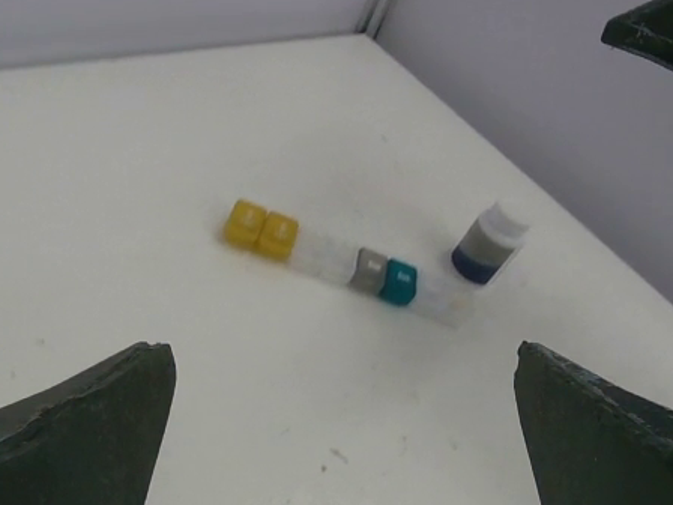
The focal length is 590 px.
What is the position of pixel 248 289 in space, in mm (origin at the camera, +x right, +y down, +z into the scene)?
(-72, 30, 481)

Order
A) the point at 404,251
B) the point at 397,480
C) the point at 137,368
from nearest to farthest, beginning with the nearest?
the point at 137,368 → the point at 397,480 → the point at 404,251

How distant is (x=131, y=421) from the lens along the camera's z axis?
12.1cm

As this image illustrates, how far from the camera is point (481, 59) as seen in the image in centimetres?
82.3

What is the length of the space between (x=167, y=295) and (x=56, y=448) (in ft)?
1.215

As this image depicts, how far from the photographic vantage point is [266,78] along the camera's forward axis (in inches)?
27.86

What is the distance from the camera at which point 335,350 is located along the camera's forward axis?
1.543 ft

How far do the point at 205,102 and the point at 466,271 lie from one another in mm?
324

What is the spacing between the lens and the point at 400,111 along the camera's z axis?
2.519ft

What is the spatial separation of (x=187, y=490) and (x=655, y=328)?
53.8cm

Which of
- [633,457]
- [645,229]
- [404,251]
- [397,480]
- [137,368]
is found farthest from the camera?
[645,229]

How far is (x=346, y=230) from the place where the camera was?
0.573 metres

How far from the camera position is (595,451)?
0.321ft

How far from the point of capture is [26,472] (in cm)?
8.1

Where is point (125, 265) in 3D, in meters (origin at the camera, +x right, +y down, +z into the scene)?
(-0.163, 0.010, 0.455)

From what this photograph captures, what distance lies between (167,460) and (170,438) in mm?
15

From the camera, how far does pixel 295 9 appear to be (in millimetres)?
801

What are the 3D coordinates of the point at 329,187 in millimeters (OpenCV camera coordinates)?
(-7, -66, 610)

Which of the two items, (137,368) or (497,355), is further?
(497,355)

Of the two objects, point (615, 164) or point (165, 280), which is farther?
point (615, 164)

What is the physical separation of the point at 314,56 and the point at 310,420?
52.7cm

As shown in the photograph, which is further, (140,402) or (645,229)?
(645,229)

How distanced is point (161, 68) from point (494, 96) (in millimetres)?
446
